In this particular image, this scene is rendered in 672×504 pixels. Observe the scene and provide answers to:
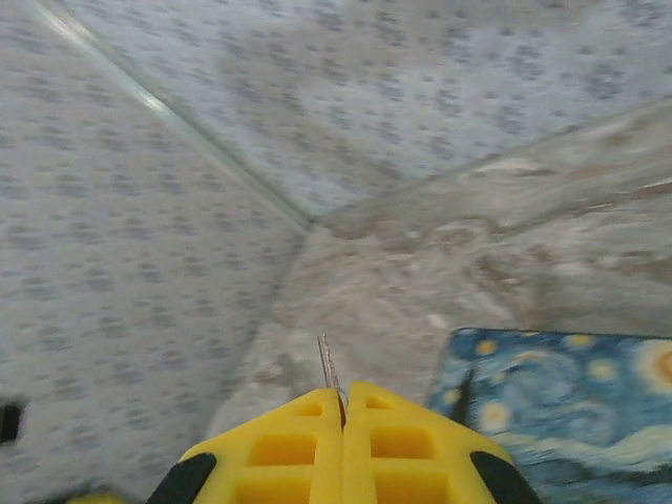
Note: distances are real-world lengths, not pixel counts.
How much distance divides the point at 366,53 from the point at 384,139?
15.3cm

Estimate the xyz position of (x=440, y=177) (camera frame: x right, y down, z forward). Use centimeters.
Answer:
(16.8, -12.2, 66.9)

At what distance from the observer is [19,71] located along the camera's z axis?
0.702 m

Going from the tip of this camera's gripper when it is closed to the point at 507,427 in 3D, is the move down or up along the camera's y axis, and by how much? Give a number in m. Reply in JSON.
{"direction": "down", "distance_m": 0.083}

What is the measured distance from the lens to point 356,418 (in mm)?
75

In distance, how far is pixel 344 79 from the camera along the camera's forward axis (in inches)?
24.27

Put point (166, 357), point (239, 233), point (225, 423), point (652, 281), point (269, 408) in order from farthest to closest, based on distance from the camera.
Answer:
point (239, 233) → point (166, 357) → point (225, 423) → point (269, 408) → point (652, 281)

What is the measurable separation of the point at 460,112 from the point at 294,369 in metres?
0.459

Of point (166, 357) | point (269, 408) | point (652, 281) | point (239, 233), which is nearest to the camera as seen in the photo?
point (652, 281)

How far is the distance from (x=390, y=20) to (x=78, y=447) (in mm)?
810

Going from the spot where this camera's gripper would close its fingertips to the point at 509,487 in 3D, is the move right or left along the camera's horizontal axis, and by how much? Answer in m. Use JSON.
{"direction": "right", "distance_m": 0.022}

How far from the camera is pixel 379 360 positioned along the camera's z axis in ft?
1.701

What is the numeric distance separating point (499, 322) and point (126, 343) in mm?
644

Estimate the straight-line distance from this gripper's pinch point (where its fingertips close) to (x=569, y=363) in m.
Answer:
0.235

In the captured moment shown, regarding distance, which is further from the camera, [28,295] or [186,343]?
[186,343]

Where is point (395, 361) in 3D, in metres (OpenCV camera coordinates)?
(0.070, 0.133, 0.497)

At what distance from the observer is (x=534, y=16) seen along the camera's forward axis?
44.1 cm

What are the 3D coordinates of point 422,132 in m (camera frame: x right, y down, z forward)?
(0.133, -0.187, 0.639)

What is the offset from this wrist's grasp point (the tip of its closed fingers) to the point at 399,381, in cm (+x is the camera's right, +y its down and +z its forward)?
(7.0, 11.4, 37.9)

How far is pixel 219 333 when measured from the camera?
0.849 meters

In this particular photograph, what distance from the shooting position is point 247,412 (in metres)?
0.675

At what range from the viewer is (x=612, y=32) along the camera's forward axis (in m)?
0.423

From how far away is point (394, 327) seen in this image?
0.535m

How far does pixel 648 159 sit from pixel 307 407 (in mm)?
470

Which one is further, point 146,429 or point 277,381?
point 146,429

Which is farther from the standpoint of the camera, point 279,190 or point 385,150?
point 279,190

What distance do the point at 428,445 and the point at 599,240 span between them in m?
0.403
